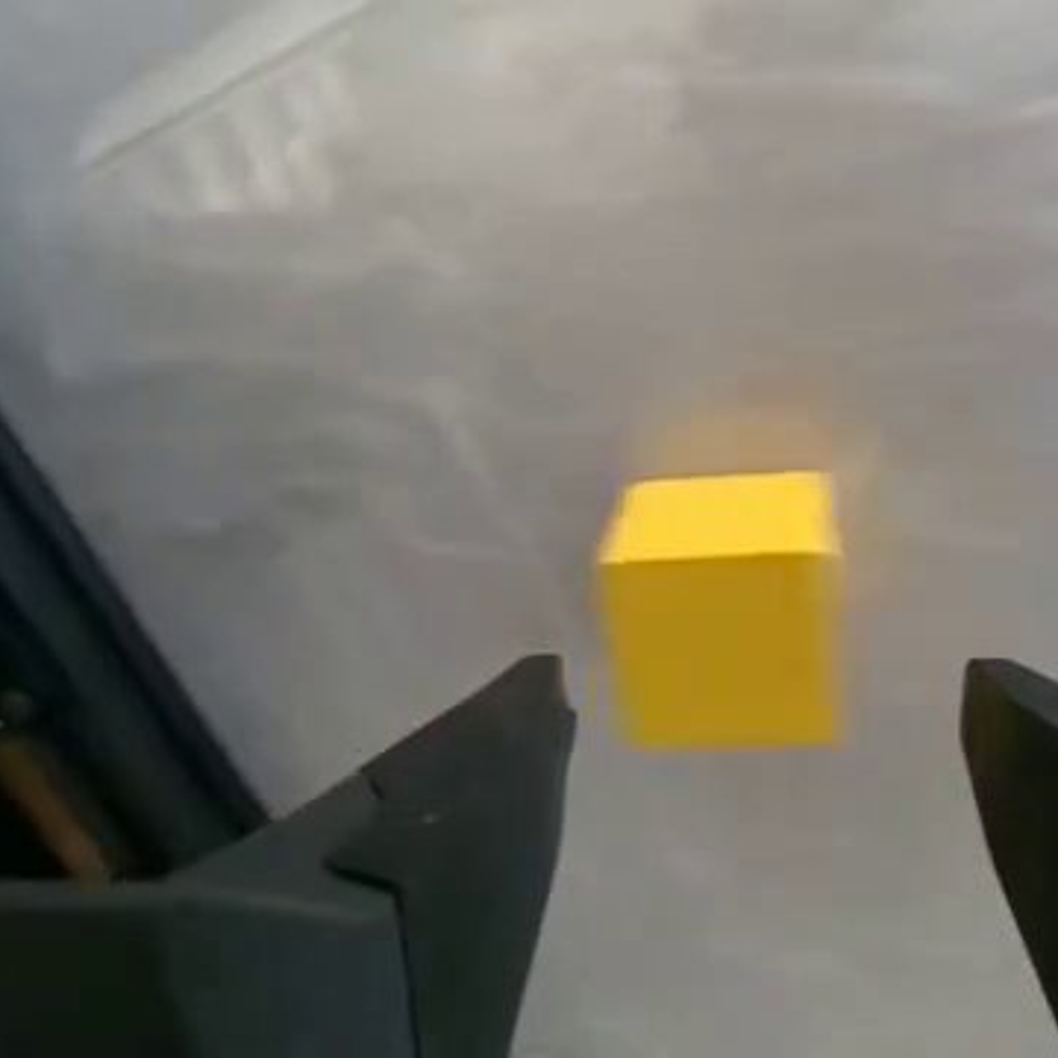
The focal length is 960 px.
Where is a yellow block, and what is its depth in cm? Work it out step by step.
Location: (718, 562)
Endpoints: (603, 611), (836, 611)
Size in the image = 836 - 603 = 233 px
Actual size ≈ 2.9 cm
Distance = focal length · actual size / size in the image = 960 · 2.9 / 233 = 11.9 cm
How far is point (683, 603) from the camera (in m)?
0.121
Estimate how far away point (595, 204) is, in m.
0.136
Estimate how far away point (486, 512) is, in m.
0.158
